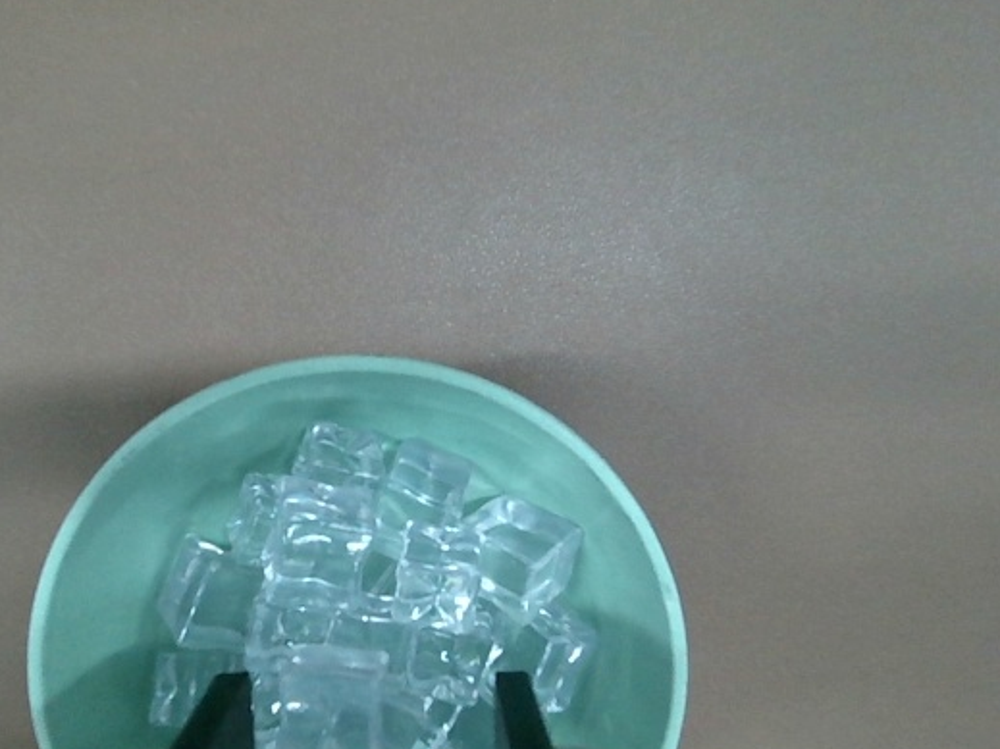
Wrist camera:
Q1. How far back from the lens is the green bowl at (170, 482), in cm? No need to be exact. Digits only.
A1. 17

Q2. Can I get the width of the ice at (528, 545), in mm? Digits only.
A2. 23

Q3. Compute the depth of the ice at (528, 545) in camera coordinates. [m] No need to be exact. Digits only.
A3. 0.18

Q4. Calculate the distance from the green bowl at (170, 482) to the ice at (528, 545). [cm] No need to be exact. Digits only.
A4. 9

